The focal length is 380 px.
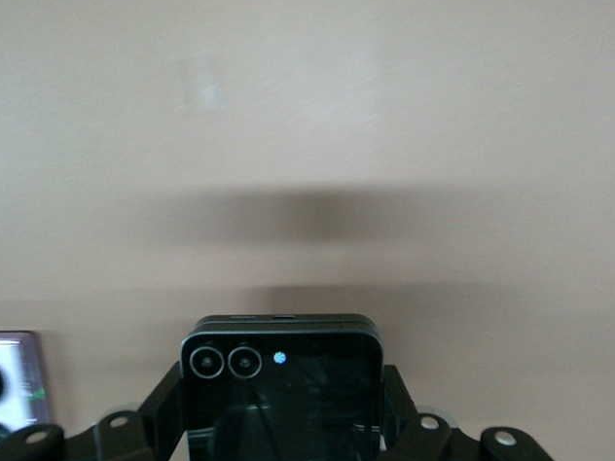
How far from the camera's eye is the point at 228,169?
0.657 ft

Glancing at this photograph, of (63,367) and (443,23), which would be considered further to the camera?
(63,367)

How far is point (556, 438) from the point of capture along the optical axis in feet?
0.728

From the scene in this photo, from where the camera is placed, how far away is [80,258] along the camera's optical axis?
0.214 meters

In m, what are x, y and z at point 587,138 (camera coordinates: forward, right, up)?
(0.188, 0.141, 0.046)

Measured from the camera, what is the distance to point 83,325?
0.222 meters

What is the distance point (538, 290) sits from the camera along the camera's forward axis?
0.205m

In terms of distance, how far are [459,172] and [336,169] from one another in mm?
64

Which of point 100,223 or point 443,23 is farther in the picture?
point 100,223

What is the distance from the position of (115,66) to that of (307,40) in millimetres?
98

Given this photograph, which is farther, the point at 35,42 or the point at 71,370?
the point at 71,370

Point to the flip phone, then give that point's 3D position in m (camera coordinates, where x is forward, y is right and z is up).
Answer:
[283,385], at (0.130, -0.008, -0.054)

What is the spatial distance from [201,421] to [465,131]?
17.6 cm

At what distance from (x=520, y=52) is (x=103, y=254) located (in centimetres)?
24.3

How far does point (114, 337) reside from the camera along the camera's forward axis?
22.3cm

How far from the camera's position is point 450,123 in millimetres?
190

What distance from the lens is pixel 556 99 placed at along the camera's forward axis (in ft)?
0.608

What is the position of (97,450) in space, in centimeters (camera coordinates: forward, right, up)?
(9.7, -5.5, -5.7)
